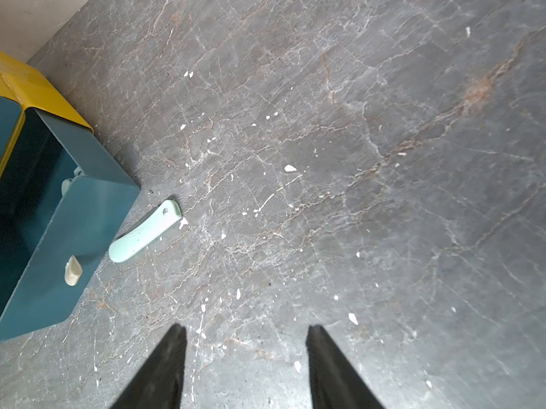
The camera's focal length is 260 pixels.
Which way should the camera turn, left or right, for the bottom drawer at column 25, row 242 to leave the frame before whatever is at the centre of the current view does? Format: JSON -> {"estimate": "right"}
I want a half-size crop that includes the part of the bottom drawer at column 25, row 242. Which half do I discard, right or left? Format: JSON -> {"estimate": "right"}
